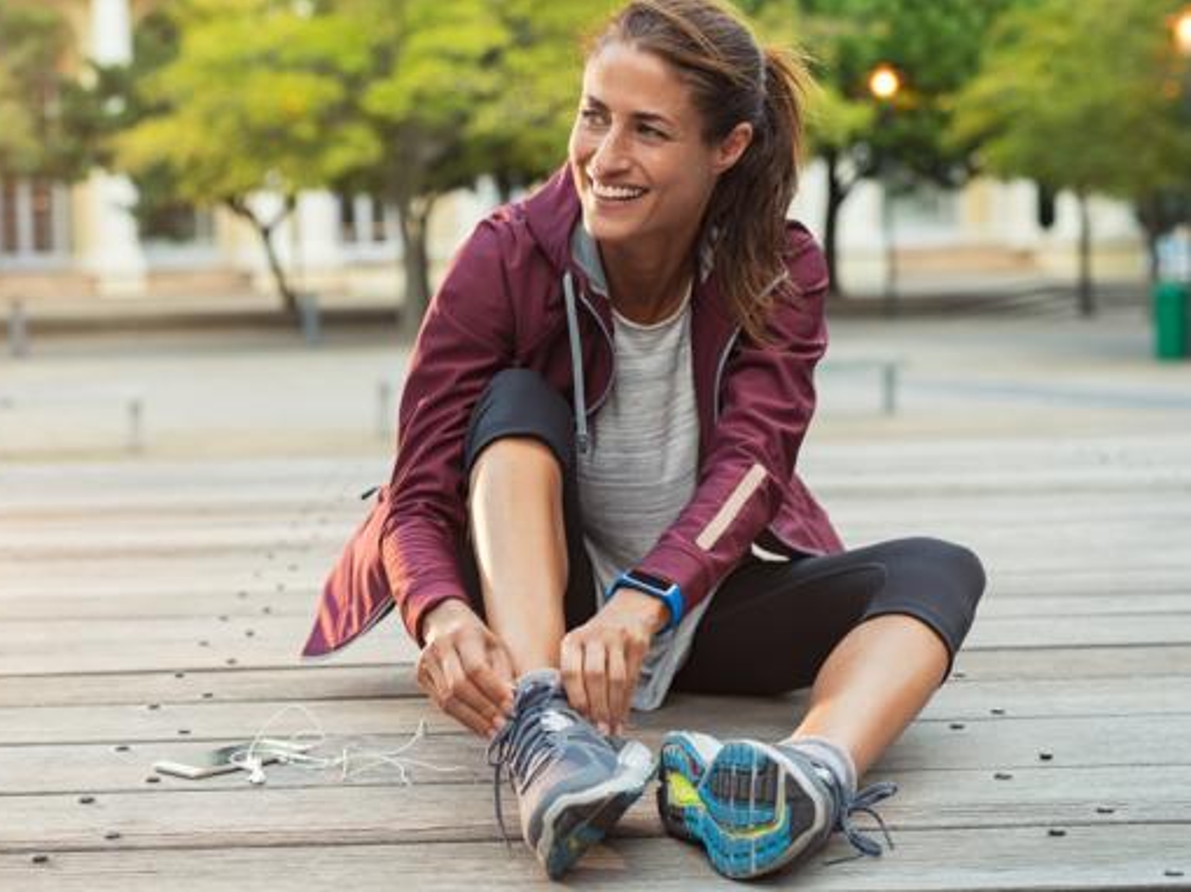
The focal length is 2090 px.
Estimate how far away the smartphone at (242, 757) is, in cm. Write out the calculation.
Edge pixels: (155, 773), (312, 750)
Actual size across the line of sight ≈ 24.6 cm
Apparent size = √((312 − 155)² + (773 − 750)²) = 159 px
Depth = focal length × actual size ÷ apparent size = 2090 × 24.6 ÷ 159 = 323.4 cm
